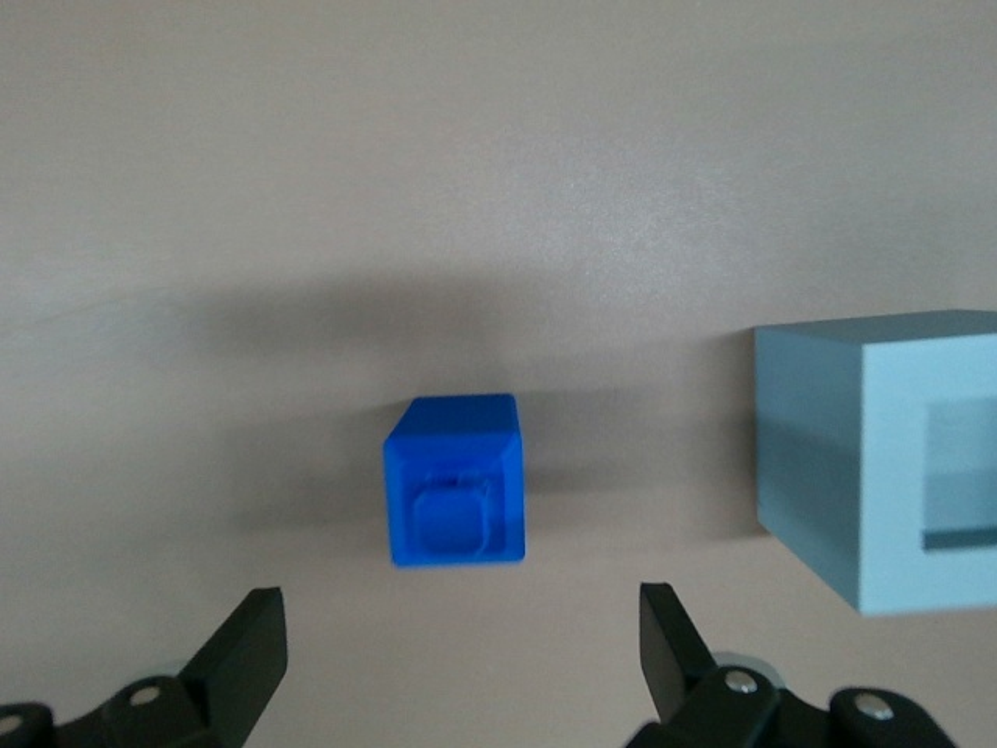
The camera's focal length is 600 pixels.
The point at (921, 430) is 7.5 centimeters above the table.
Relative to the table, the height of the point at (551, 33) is 0.0 centimeters.
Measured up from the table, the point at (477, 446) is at 7.3 centimeters.
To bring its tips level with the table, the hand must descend 10.8 centimeters.
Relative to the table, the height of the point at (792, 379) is 3.5 centimeters.
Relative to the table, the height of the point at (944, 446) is 7.2 centimeters.
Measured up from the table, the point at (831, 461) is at 6.1 centimeters.
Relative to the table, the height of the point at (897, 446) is 7.5 centimeters.
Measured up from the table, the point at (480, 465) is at 7.4 centimeters.
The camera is 25.5 centimeters above the table.
